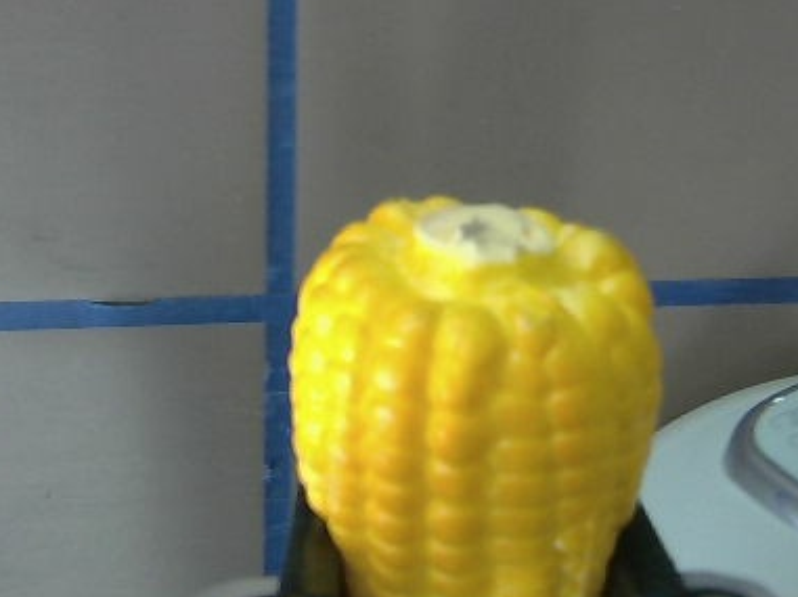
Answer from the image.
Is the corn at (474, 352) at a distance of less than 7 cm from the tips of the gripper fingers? yes
